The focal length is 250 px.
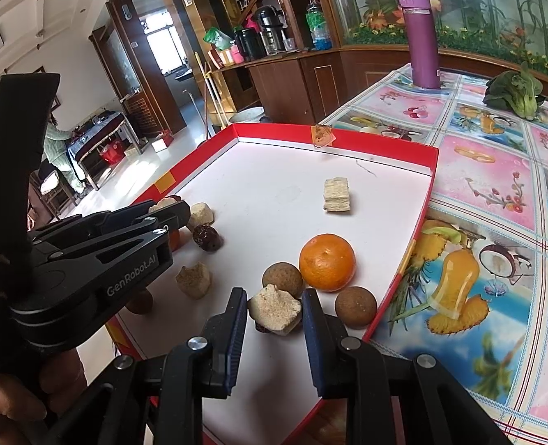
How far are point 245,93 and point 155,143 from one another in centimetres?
160.7

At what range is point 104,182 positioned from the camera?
292.2 cm

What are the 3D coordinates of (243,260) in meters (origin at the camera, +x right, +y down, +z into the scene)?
(-0.022, 0.027, 0.181)

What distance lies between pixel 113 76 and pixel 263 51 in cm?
364.2

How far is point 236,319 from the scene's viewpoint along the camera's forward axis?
92 mm

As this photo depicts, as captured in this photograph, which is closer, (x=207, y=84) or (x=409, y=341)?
(x=409, y=341)

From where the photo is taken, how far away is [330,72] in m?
1.255

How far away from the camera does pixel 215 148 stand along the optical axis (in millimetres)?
315

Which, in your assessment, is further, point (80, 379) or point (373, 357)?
point (80, 379)

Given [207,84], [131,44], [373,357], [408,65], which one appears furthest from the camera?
[131,44]

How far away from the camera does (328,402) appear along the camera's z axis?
0.102 meters

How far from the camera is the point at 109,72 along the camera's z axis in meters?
3.198

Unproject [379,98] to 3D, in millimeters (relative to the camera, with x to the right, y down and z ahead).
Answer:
(177, -209, 362)

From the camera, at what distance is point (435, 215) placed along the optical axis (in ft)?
0.578

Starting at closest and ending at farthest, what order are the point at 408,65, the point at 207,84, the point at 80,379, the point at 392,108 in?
the point at 80,379
the point at 392,108
the point at 408,65
the point at 207,84

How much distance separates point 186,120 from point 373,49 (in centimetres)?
310.7

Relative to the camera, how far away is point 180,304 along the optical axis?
0.166m

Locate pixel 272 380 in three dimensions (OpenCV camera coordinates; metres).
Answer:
(-0.001, 0.083, 0.114)

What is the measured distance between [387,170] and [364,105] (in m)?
0.191

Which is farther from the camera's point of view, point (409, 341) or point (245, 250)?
point (245, 250)

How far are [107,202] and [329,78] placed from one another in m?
2.479

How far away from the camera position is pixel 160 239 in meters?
0.109

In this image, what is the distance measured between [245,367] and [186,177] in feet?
0.777
